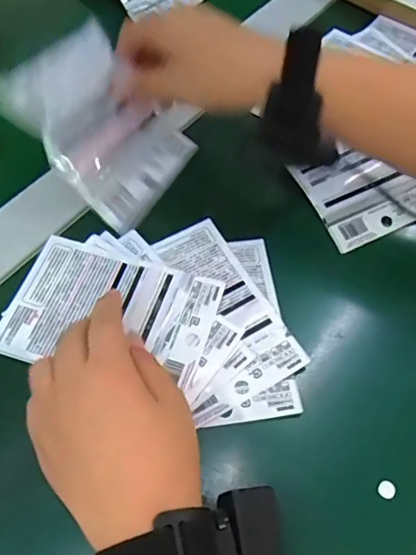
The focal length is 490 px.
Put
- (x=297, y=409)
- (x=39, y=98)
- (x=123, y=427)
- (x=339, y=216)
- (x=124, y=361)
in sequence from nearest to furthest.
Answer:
(x=123, y=427)
(x=124, y=361)
(x=297, y=409)
(x=39, y=98)
(x=339, y=216)

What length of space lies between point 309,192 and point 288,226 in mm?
72

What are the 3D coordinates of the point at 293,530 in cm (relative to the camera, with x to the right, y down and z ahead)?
(5.4, 16.0, 30.1)

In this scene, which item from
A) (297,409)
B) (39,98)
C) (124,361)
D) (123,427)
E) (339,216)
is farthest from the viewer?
(339,216)

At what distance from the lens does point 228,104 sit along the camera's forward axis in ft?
1.077

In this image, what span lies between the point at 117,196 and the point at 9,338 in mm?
133

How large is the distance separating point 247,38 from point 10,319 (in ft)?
0.804

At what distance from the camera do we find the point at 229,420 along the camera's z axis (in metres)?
0.311

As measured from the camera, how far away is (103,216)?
14.75 inches

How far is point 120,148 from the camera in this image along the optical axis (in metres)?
0.386

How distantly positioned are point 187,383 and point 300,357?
0.258 ft

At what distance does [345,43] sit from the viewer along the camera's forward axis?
50.1cm

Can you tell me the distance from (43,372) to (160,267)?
0.123 m

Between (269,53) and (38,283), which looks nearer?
(269,53)

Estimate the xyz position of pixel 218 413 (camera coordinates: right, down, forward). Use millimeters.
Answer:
(7, 88, 314)

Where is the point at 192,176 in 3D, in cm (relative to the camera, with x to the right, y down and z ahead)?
(-1.5, -9.9, 49.1)

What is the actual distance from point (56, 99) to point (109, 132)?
4.4 cm

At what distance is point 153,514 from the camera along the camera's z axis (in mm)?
222

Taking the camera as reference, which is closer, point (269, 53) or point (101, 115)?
point (269, 53)

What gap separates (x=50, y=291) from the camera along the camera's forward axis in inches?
13.98

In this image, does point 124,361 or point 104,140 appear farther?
point 104,140

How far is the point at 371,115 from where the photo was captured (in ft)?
1.036

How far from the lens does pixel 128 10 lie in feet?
1.748
